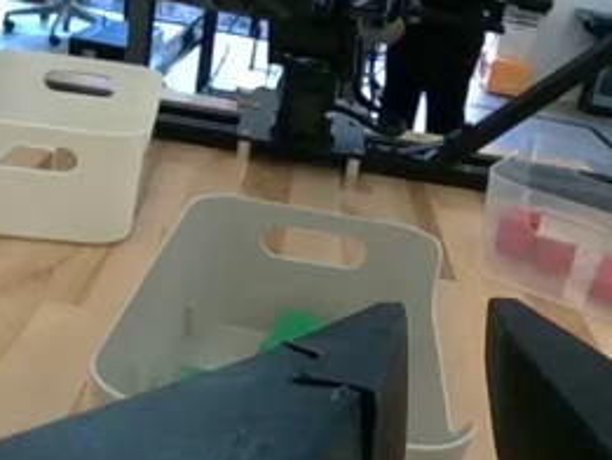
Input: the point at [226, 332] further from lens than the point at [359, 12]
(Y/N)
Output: N.
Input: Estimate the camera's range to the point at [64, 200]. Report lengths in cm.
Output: 51.1 cm.
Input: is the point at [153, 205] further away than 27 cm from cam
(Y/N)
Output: Y.
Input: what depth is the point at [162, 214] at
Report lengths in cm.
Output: 59.4 cm.
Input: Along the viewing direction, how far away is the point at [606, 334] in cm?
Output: 52.4 cm.
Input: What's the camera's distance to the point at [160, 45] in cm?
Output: 278.1 cm.
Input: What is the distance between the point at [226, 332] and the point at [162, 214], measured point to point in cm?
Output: 17.5 cm.
